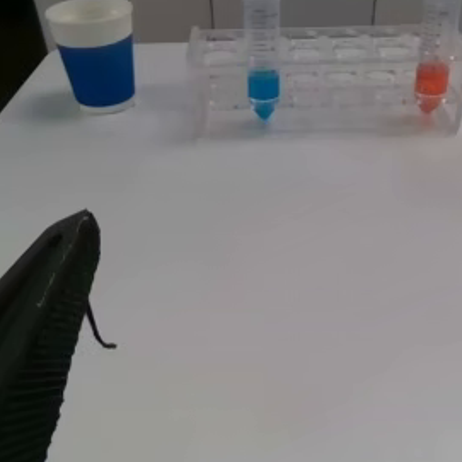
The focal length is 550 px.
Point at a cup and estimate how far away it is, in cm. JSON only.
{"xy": [103, 84], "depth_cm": 51.7}
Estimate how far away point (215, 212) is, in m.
0.410
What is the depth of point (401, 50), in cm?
48.7
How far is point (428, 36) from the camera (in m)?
0.453
